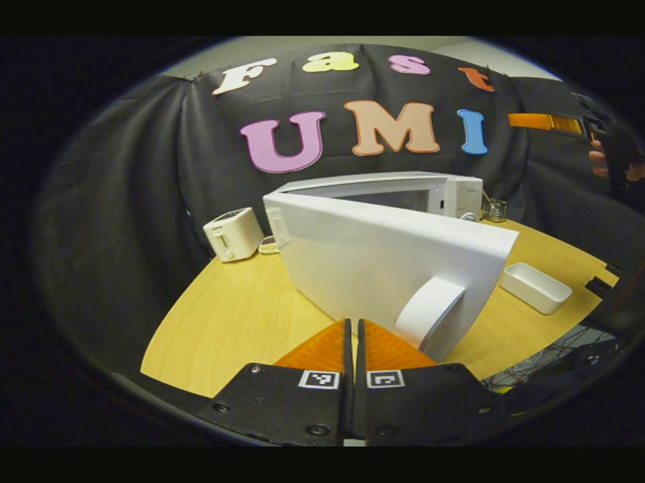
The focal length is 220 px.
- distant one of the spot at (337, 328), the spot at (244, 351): the spot at (244, 351)
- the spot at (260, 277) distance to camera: 54.6 centimeters
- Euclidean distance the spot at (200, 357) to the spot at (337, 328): 32.3 centimeters
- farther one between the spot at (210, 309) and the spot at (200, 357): the spot at (210, 309)
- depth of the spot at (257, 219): 83.0 centimeters
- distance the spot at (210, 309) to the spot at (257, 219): 48.8 centimeters
